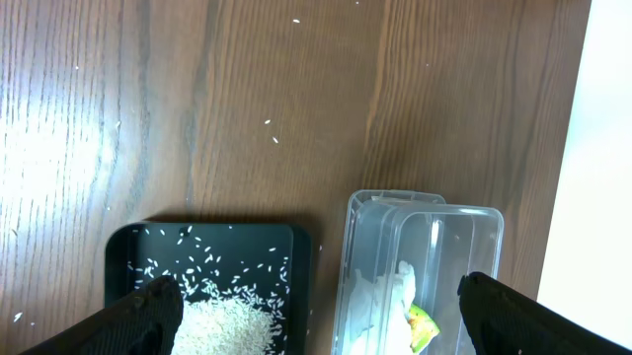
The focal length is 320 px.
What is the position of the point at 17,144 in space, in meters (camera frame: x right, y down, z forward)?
(-0.264, -0.030, 0.278)

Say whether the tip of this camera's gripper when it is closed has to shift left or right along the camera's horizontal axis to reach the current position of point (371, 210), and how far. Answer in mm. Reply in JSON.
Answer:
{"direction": "right", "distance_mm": 60}

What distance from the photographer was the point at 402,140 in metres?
0.408

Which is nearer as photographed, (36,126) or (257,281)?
(36,126)

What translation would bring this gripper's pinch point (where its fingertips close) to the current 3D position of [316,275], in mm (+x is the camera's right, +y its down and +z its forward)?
(-2, 83, 291)

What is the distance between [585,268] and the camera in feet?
1.512

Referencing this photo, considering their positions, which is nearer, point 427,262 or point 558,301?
point 427,262

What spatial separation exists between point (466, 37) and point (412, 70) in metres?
0.099

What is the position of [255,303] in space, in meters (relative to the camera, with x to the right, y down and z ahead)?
(-0.071, 0.141, 0.361)

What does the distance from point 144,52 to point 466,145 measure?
1.323 feet

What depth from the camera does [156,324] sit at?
0.282ft

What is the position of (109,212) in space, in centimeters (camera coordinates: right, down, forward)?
(-20.2, 3.3, 30.7)

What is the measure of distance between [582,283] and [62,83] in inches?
26.87

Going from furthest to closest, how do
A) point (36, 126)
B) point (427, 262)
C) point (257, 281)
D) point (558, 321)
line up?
point (427, 262) > point (257, 281) > point (36, 126) > point (558, 321)

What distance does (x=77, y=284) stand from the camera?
11.95 inches

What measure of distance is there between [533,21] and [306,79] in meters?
0.365

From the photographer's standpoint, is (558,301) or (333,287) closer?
(333,287)

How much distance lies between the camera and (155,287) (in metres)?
0.086

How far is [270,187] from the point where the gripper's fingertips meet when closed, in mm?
268

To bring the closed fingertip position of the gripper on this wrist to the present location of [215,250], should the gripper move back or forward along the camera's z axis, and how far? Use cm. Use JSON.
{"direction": "forward", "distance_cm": 24.5}

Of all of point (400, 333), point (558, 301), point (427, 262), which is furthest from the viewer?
point (558, 301)

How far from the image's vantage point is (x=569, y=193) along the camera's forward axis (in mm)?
494

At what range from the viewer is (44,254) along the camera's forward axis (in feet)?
0.960

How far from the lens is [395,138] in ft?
1.326

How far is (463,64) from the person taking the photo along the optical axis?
1.405 ft

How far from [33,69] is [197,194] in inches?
6.90

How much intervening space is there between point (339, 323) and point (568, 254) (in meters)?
0.371
